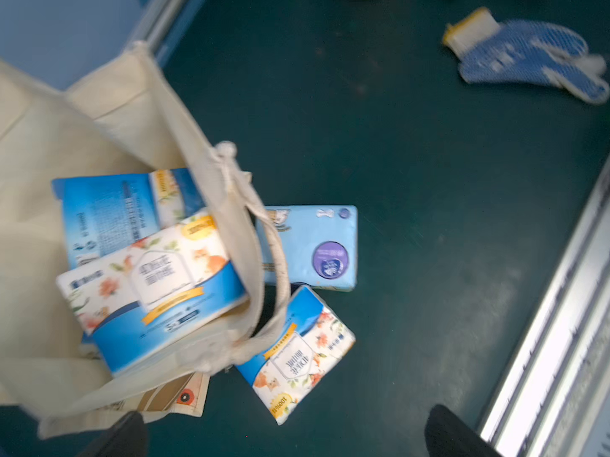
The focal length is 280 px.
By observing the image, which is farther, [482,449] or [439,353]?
[439,353]

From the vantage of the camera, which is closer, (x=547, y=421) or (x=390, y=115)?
(x=547, y=421)

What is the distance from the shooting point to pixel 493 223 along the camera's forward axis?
0.400m

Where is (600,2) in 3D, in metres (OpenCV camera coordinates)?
(0.423, -0.304, 0.461)

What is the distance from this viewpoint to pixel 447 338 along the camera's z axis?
1.215 ft

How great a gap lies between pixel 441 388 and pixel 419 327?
2.80 inches

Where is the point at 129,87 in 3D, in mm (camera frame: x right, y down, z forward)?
(-142, -106, 223)

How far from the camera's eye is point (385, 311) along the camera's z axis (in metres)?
0.388

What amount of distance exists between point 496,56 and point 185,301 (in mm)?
526

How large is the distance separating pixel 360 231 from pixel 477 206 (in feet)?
0.521

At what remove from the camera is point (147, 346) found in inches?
8.44

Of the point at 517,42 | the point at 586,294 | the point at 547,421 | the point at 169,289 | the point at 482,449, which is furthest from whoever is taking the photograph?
the point at 517,42

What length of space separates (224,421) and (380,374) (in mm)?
225

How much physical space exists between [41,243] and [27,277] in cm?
4.6

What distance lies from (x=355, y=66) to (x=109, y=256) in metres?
0.457

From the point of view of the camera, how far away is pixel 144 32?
19.12 inches

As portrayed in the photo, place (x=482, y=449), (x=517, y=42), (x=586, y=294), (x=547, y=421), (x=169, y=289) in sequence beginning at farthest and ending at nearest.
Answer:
1. (x=517, y=42)
2. (x=586, y=294)
3. (x=547, y=421)
4. (x=169, y=289)
5. (x=482, y=449)

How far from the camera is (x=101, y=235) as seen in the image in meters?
0.255

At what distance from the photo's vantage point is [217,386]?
0.390m

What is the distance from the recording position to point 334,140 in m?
0.465

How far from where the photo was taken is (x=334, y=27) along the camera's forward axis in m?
0.522

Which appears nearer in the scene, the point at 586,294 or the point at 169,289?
the point at 169,289

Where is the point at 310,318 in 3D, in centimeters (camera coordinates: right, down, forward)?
(0.5, 10.0, 32.8)
